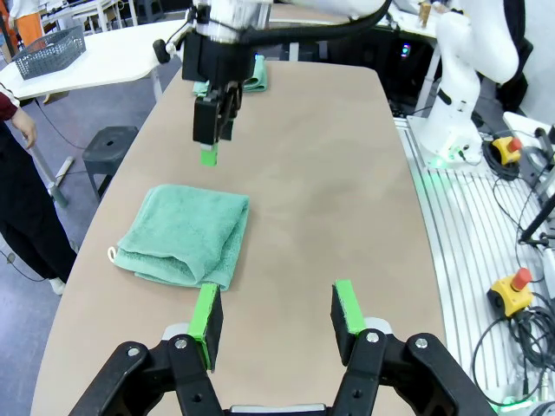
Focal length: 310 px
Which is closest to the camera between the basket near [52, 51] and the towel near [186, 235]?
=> The nearer one is the towel.
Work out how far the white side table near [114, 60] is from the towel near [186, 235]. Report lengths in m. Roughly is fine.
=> Roughly 0.90 meters.
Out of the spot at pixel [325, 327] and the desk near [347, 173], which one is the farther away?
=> Farther: the desk near [347, 173]
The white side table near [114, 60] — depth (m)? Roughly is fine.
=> Depth: 0.97 meters.
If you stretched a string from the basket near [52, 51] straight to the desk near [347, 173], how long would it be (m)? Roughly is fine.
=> Roughly 1.23 meters.
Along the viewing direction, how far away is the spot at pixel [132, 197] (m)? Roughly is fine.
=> I'd estimate 0.55 meters.
